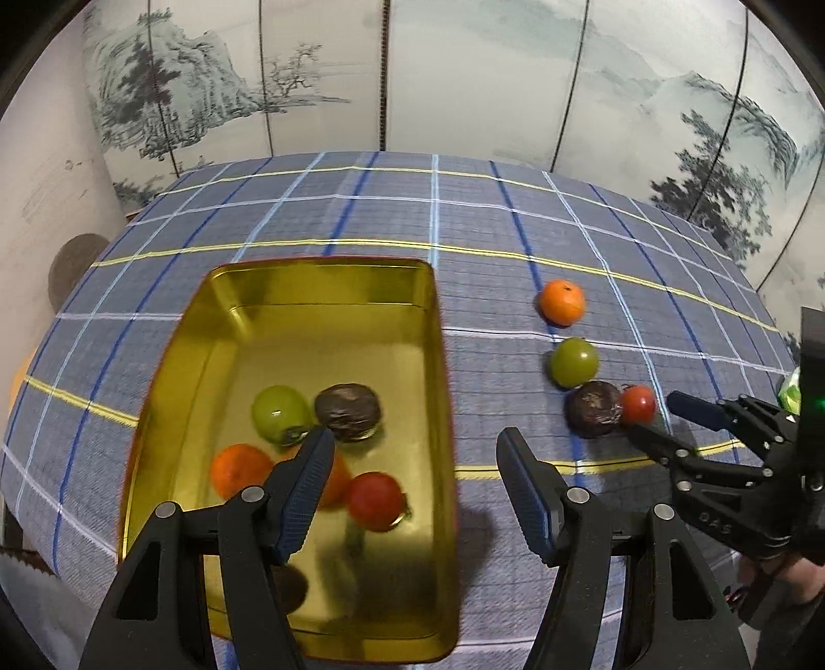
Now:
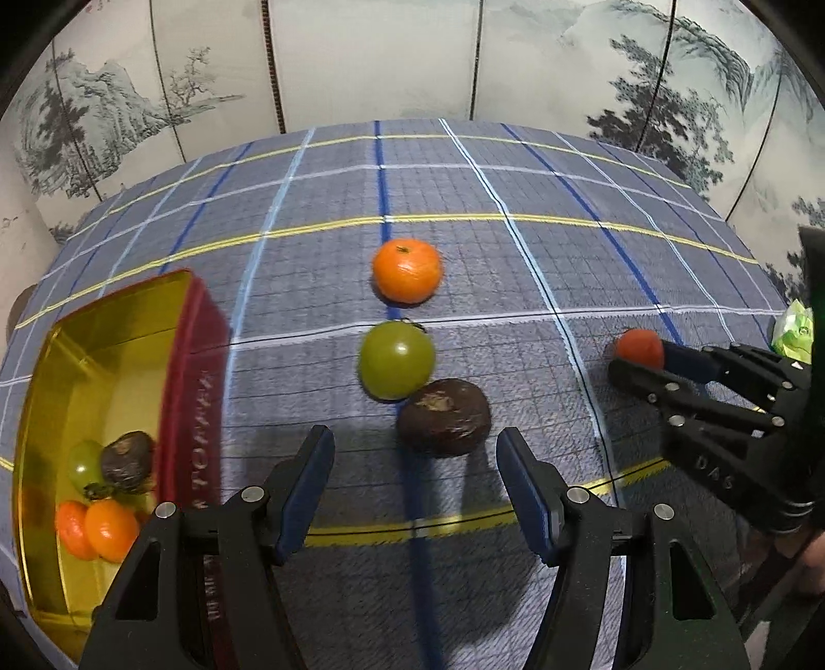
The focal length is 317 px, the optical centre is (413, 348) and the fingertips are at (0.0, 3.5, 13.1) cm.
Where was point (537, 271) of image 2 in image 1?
[630, 317]
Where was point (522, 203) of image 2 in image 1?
[616, 263]
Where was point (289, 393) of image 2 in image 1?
[490, 371]
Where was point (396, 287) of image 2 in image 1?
[561, 313]
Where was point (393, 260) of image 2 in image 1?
[560, 294]
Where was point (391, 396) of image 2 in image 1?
[570, 381]
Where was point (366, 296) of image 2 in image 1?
[533, 314]
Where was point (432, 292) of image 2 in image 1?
[575, 320]
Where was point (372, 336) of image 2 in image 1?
[564, 344]
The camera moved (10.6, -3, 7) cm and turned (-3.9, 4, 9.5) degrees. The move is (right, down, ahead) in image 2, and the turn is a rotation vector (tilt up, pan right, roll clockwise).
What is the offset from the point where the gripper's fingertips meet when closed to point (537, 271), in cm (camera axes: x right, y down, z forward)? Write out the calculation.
In image 1: (630, 317)
Lens distortion: too large to triangulate
Depth: about 21.0 cm
Right of the camera: about 8.9 cm
Down from the camera: about -5.6 cm
From the fingertips = (right, down, depth) - fingertips = (8.9, -5.6, 21.0) - (0.0, 3.5, 13.1) = (8.9, -9.1, 7.9) cm
Between the fingers? no
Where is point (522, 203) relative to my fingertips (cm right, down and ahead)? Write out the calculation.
In image 1: (616, 263)
Lens distortion: too large to triangulate
Depth: about 26.2 cm
Right of the camera: about 10.2 cm
Down from the camera: about -13.6 cm
From the fingertips = (right, down, depth) - fingertips = (10.2, -13.6, 26.2) - (0.0, 3.5, 13.1) = (10.2, -17.1, 13.1) cm
Between the fingers? no
